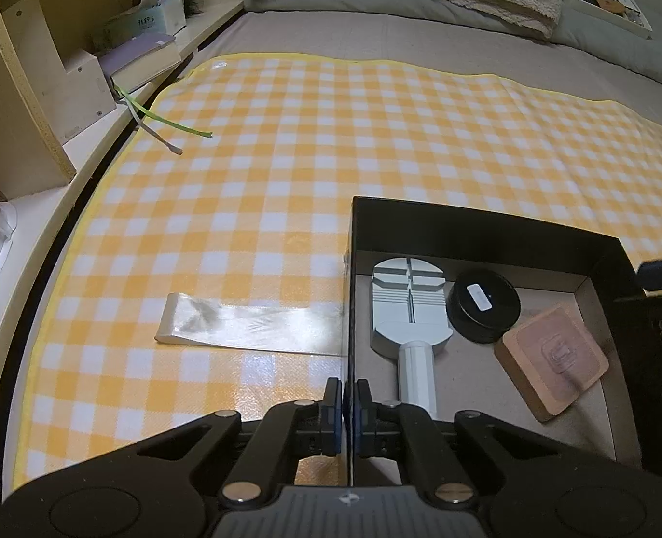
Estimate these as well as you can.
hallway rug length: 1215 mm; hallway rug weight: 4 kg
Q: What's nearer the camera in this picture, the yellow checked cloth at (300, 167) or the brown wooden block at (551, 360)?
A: the brown wooden block
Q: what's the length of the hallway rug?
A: the hallway rug is 1215 mm long.
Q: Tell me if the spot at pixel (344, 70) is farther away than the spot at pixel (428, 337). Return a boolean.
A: true
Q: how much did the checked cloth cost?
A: can't tell from the photo
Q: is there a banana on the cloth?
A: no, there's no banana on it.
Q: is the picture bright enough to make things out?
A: yes, it's lit well enough to see things clearly.
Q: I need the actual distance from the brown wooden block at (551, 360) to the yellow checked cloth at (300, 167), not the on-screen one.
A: roughly 0.261 m
